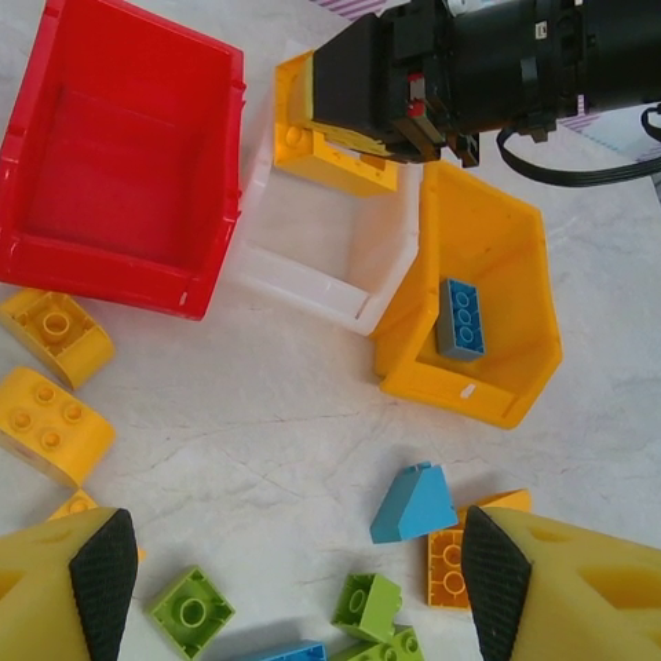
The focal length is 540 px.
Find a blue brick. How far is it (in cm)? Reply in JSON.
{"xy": [460, 331], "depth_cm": 42.6}
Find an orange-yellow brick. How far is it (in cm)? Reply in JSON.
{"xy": [29, 416], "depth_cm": 25.2}
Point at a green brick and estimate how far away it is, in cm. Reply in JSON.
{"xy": [190, 612], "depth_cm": 27.2}
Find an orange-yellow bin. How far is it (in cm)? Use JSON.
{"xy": [482, 237], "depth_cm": 46.2}
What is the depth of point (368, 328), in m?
0.378
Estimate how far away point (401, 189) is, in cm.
39.0
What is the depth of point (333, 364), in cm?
39.2
